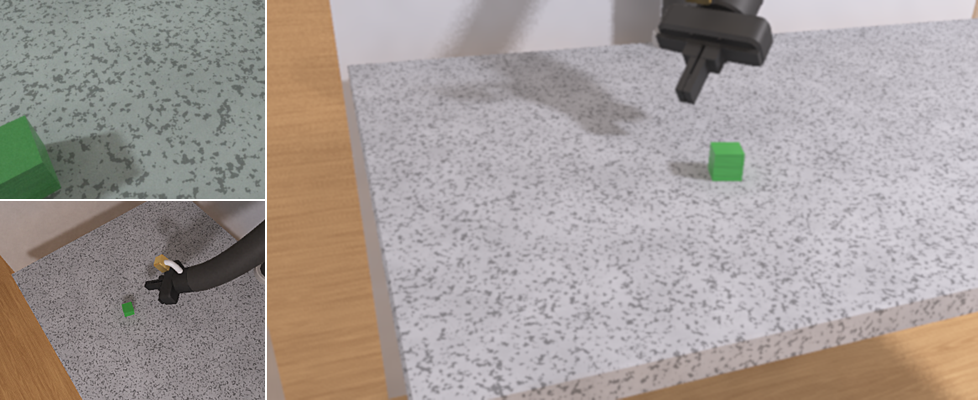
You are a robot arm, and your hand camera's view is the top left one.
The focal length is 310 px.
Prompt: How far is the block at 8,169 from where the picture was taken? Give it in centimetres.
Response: 14.4 cm

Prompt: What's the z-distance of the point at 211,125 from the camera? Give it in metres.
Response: 0.179 m

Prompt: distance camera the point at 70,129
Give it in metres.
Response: 0.189 m

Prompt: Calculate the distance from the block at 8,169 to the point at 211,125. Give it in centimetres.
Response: 10.8 cm

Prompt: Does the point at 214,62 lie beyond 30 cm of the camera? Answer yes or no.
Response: no

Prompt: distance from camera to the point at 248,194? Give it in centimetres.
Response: 15.3 cm

